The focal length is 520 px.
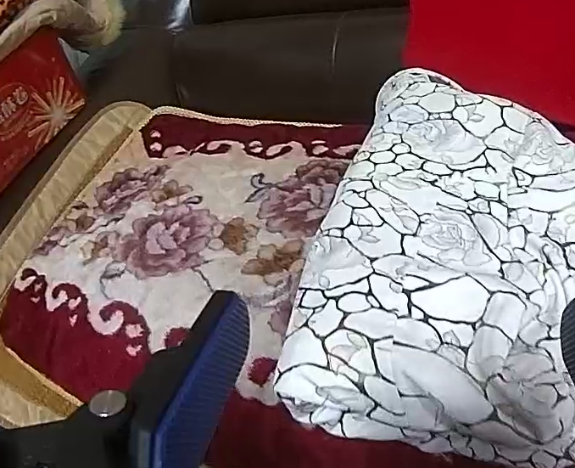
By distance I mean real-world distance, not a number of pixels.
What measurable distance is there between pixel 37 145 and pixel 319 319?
614 mm

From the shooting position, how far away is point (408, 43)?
620mm

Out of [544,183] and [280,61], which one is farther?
[280,61]

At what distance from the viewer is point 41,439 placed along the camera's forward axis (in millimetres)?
87

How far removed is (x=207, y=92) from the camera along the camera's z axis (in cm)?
84.0

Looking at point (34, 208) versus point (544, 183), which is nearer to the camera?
point (544, 183)

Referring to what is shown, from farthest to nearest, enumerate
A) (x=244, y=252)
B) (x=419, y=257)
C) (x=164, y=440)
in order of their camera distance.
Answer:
(x=244, y=252)
(x=419, y=257)
(x=164, y=440)

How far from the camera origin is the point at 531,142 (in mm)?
378

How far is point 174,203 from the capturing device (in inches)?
25.23

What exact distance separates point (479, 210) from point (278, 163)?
0.328 meters

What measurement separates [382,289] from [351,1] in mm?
529

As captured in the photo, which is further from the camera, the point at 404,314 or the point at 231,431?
the point at 231,431

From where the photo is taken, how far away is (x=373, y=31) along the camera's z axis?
0.666 meters

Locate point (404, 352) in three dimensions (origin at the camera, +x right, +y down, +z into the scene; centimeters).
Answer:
(6.2, 6.6, 28.0)

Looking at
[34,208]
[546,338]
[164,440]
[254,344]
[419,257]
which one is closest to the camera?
[164,440]

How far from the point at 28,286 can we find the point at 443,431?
54.0 cm

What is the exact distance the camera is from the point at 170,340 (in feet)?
1.541

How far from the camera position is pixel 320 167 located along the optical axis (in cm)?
60.5

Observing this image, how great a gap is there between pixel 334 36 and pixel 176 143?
278mm

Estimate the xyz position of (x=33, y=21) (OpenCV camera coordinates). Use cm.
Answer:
(-37.7, -27.8, 64.4)

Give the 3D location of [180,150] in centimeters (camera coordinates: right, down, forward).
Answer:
(-15.7, -11.5, 74.5)

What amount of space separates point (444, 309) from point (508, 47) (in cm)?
41.4

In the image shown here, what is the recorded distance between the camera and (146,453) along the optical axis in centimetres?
8.5
